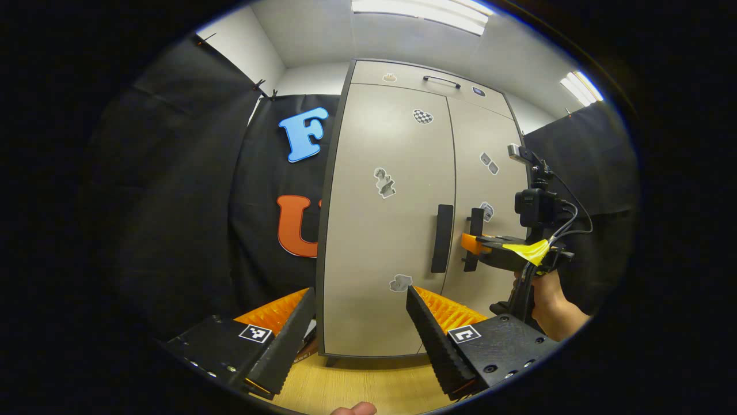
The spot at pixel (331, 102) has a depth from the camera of 0.820 m.
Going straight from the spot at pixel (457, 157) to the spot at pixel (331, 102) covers 0.801 m.
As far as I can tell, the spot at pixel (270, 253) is 0.745 m from the camera.
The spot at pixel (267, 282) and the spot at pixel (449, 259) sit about 0.814 m from each other.
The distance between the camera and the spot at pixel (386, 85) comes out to 0.361 m.
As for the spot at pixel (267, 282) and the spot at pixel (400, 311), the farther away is the spot at pixel (267, 282).
